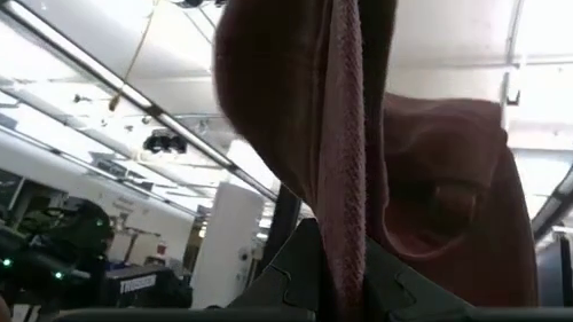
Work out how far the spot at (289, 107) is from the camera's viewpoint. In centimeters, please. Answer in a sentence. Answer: The estimated depth of the spot at (289, 107) from the camera is 12.4 cm.
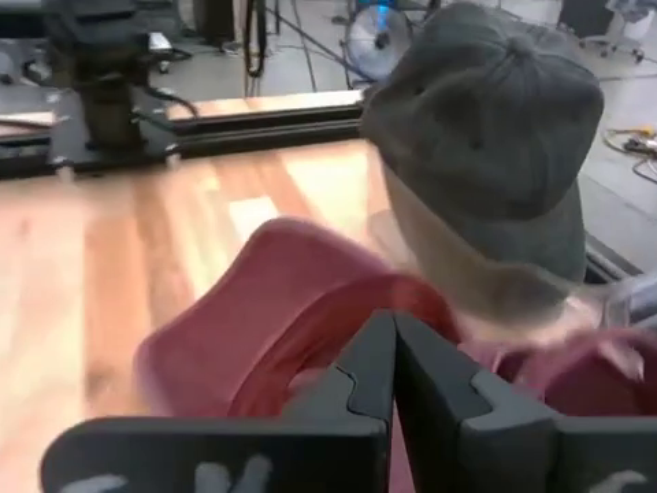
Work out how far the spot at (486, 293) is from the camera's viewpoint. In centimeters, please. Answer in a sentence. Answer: The estimated depth of the spot at (486, 293) from the camera is 32.9 cm.
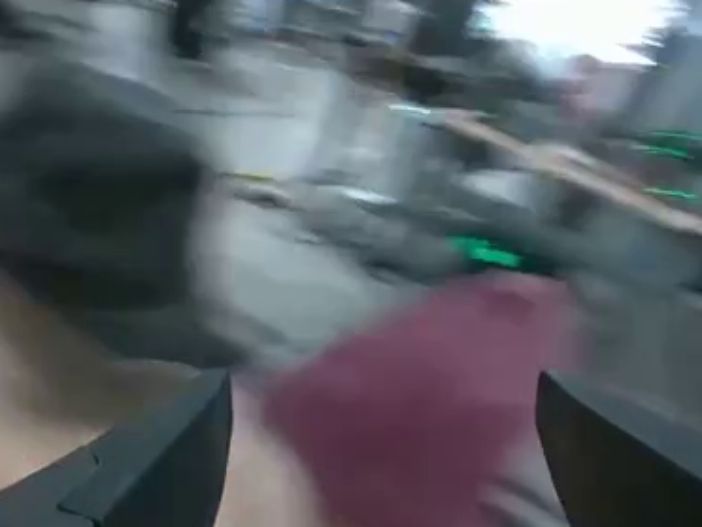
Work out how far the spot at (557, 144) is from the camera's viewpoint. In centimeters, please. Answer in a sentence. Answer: The estimated depth of the spot at (557, 144) from the camera is 310.1 cm.
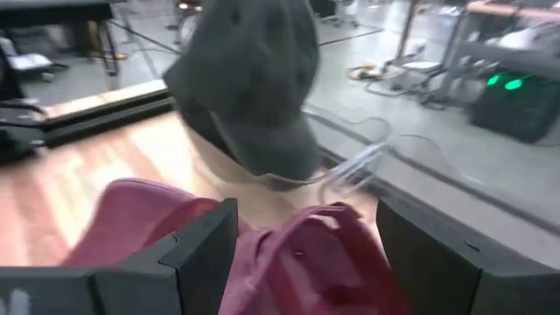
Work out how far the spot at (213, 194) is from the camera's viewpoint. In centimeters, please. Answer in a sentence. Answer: The estimated depth of the spot at (213, 194) from the camera is 37.7 cm.
